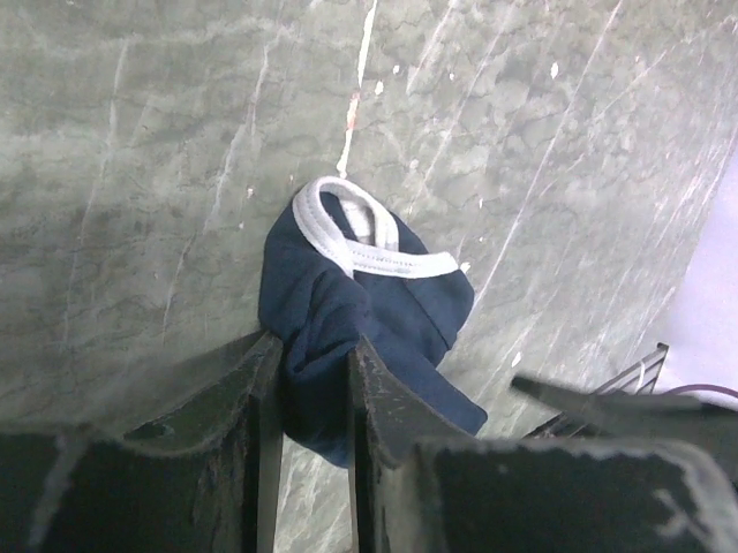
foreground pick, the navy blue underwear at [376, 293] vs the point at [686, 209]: The navy blue underwear at [376, 293]
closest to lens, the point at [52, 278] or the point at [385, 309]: The point at [52, 278]
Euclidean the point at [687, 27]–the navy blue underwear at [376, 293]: 31.0 cm
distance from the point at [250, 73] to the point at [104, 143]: 3.8 cm
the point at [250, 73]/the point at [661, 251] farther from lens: The point at [661, 251]
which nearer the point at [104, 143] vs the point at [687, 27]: The point at [104, 143]
